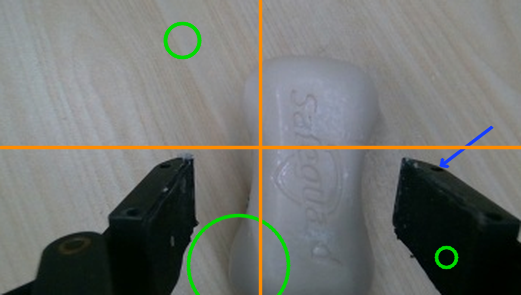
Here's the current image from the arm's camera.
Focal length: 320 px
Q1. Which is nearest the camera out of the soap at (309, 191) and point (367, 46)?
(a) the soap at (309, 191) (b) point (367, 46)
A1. a

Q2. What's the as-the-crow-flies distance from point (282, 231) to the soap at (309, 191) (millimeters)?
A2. 15 millimeters

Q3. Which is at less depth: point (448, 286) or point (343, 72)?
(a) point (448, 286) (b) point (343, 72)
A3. a

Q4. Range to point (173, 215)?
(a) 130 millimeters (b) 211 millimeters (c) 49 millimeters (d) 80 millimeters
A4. d

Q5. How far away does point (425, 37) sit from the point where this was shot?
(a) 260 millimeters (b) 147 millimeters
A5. b

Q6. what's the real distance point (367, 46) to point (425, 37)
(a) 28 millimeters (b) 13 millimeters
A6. a

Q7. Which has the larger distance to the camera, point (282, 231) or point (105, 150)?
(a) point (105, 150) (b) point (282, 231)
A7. a

